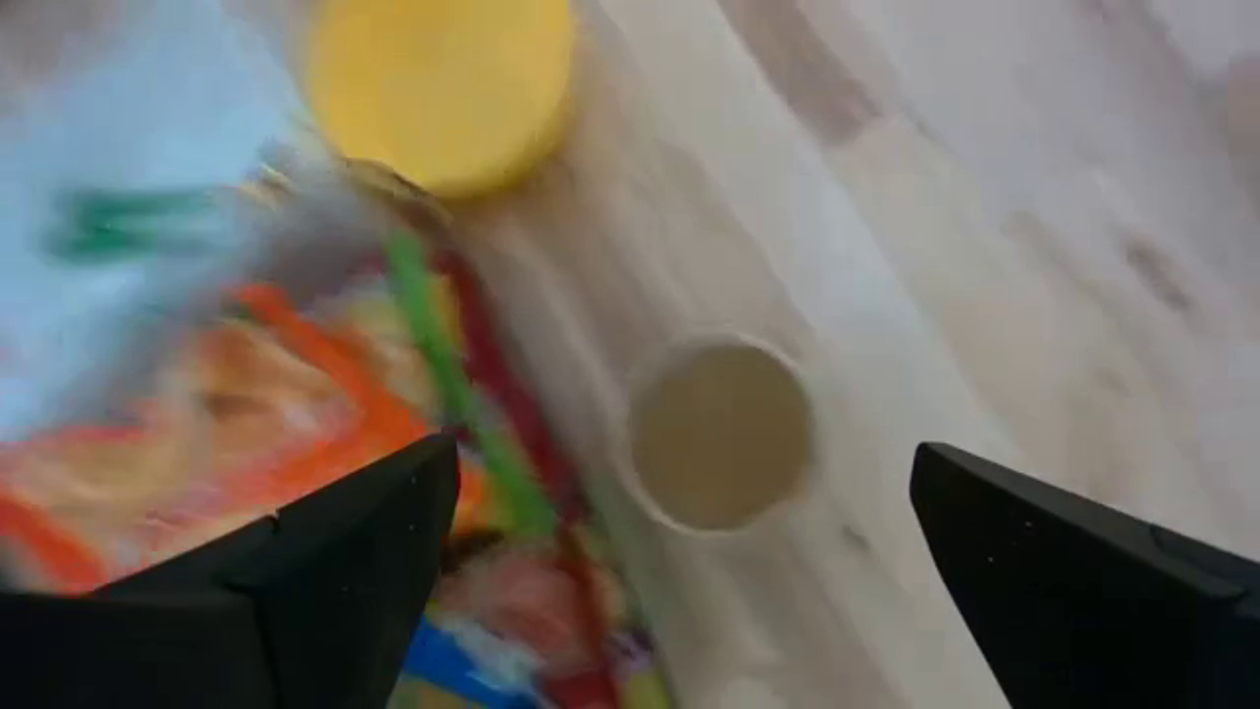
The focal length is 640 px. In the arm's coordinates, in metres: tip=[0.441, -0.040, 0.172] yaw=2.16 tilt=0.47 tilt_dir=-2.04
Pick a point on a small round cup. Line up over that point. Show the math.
Small round cup: pixel (721, 434)
Spot straight below the gripper: (732, 436)
Offset right in the image ≈ -0.003 m
Offset up in the image ≈ 0.001 m
Image right, in the arm's axes = (cos(yaw), sin(yaw)) = (cos(2.16), sin(2.16)) = (-0.556, 0.831)
Image up, in the arm's axes = (-sin(yaw), cos(yaw)) = (-0.831, -0.556)
Move = offset right × image right + offset up × image up = -0.003 × (-0.556, 0.831) + 0.001 × (-0.831, -0.556) = (0.001, -0.003) m
Target = tip + move = (0.441, -0.040) + (0.001, -0.003) = (0.442, -0.043) m
Distance to move = √(0.001² + (-0.003)²) = 0.003 m
Lined up before moving (within 0.02 m)? 0.003 < 0.02, so yes
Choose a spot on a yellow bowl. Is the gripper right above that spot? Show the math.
Yellow bowl: pixel (443, 79)
Spot straight below the gripper: (732, 436)
Offset right in the image ≈ -0.129 m
Offset up in the image ≈ 0.147 m
Image right, in the arm's axes = (cos(yaw), sin(yaw)) = (cos(2.16), sin(2.16)) = (-0.556, 0.831)
Image up, in the arm's axes = (-sin(yaw), cos(yaw)) = (-0.831, -0.556)
Move = offset right × image right + offset up × image up = -0.129 × (-0.556, 0.831) + 0.147 × (-0.831, -0.556) = (-0.050, -0.189) m
Target = tip + move = (0.441, -0.040) + (-0.050, -0.189) = (0.391, -0.229) m
Distance to move = √((-0.050)² + (-0.189)²) = 0.196 m
Lined up (within 0.02 m)? 0.196 ≥ 0.02, so no
